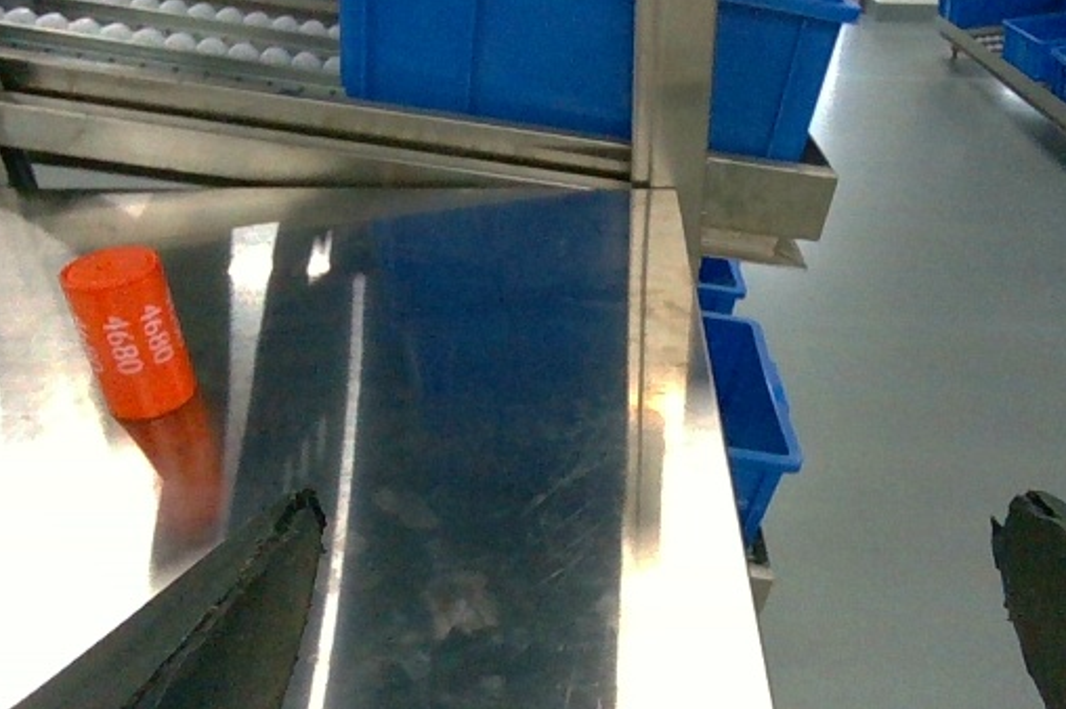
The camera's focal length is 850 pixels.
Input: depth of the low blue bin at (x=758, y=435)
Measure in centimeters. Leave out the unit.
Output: 121.5
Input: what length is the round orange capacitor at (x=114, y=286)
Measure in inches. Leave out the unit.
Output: 3.6
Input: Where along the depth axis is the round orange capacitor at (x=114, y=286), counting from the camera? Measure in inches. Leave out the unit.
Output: 16.3
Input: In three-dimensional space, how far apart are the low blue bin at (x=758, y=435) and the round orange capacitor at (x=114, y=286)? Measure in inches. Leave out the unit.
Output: 37.5
